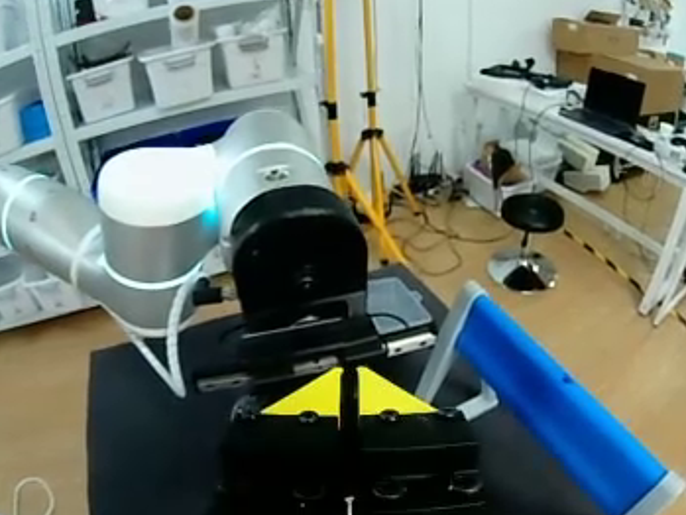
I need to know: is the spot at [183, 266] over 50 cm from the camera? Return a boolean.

False

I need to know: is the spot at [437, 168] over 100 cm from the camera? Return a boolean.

True

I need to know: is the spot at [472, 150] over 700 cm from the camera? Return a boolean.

False

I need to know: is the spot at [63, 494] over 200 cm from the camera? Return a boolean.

False

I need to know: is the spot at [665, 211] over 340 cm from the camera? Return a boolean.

False

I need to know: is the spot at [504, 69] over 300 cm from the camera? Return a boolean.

False

